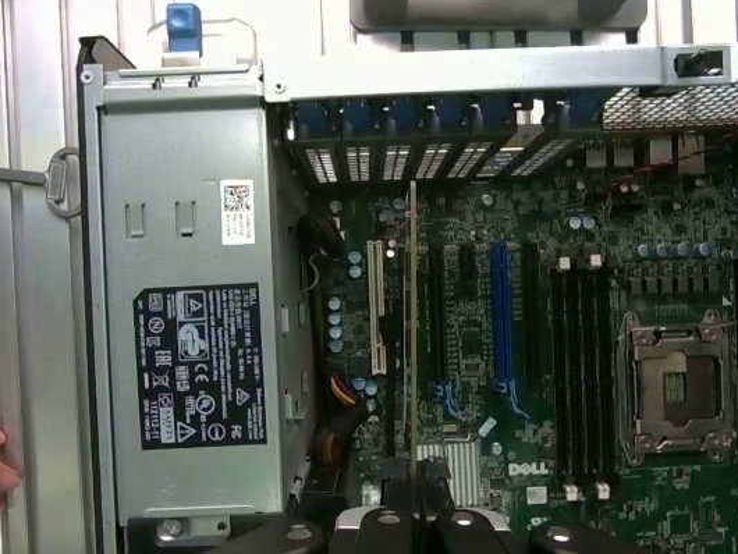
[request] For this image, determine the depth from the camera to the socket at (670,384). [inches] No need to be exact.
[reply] 14 inches or so.
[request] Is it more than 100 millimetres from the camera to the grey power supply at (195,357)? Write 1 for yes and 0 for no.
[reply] 1
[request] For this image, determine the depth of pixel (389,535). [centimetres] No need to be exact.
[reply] That's 10 centimetres.
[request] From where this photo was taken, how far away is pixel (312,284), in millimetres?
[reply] The camera is 320 millimetres from pixel (312,284).
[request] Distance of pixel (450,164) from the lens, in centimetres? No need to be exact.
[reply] The depth is 32 centimetres.
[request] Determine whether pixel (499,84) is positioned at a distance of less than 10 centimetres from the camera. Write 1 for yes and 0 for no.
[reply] 0
